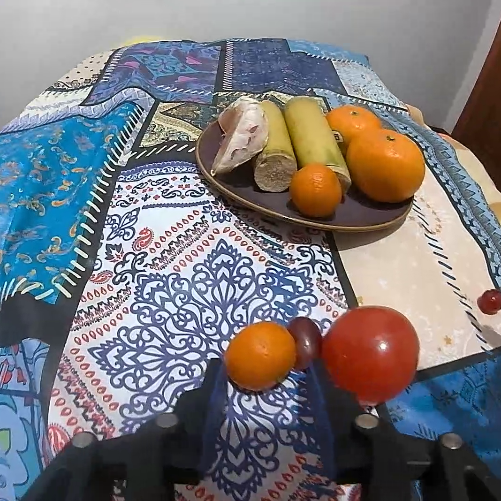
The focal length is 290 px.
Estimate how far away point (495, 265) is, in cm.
22.2
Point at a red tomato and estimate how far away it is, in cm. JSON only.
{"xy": [370, 347], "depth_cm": 11.7}
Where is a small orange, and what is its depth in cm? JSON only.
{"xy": [258, 358], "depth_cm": 12.1}
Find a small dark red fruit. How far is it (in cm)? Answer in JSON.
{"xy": [490, 302], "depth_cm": 18.5}
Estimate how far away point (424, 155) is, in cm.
29.8
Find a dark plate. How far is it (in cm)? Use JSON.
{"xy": [357, 214], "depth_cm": 21.0}
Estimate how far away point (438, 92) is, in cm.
139.3
